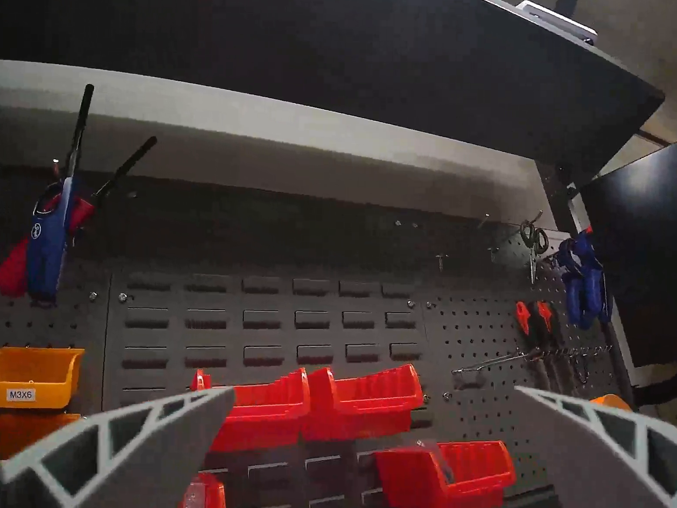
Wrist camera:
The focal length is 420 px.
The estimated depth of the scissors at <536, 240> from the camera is 742 mm.
